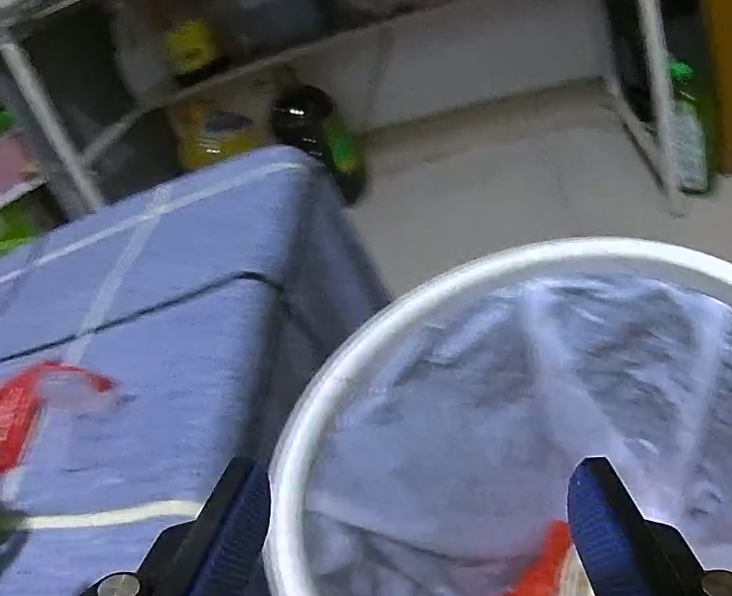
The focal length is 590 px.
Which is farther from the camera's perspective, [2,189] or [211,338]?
[2,189]

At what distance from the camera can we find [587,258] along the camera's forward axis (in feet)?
0.931

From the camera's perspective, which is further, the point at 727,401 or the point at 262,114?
the point at 262,114

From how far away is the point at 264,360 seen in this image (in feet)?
0.988

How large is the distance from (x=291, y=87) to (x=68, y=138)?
485mm

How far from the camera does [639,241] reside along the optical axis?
273 mm

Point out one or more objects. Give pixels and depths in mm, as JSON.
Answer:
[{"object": "white bin", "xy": [572, 253], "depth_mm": 288}]

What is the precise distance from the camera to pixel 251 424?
26.9 centimetres

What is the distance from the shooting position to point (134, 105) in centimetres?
119.2

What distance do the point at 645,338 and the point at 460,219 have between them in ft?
2.837

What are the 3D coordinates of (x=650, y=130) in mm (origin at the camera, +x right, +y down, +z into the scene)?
(543, -330, 1022)

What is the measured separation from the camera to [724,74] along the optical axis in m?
0.808

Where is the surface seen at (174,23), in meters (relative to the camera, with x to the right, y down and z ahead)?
(-0.397, -0.557, 1.074)

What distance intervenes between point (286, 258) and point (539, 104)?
1.090 meters

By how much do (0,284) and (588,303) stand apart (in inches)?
22.02

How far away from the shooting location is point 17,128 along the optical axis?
914 millimetres

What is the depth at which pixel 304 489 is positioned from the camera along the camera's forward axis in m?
0.241

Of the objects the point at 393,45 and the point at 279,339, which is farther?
the point at 393,45
